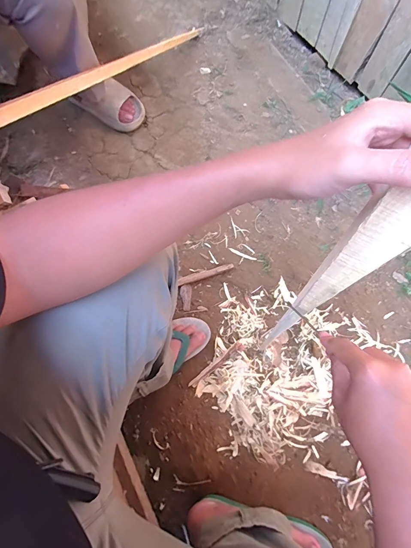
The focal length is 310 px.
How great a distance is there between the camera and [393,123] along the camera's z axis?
213 millimetres

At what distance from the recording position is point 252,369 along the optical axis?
70.8 centimetres

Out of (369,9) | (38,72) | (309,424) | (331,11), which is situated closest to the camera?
(309,424)

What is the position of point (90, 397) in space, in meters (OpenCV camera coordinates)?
(-0.133, 0.143, 0.363)

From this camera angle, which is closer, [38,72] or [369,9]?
[369,9]

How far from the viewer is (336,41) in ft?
2.980

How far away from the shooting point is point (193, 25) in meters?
1.053

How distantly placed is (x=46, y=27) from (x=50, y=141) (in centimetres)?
40.9

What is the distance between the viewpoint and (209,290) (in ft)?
2.673

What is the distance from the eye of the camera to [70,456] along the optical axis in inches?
14.51

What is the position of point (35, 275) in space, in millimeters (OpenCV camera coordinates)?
(-146, 1, 269)

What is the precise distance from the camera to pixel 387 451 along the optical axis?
257 mm

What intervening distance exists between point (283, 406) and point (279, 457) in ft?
0.328

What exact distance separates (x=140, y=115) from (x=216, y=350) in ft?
2.289

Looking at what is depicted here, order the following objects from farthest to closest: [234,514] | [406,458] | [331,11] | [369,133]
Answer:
[331,11] → [234,514] → [406,458] → [369,133]

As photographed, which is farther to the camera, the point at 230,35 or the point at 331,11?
the point at 230,35

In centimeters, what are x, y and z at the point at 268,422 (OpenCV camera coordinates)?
(13.4, 31.3, 66.2)

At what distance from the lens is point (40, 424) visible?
344 millimetres

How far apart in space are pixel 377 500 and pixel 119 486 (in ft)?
1.825

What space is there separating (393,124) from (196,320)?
610 millimetres

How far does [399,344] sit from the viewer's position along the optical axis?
0.731 m

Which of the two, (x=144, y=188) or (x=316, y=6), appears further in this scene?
(x=316, y=6)

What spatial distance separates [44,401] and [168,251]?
0.701 ft
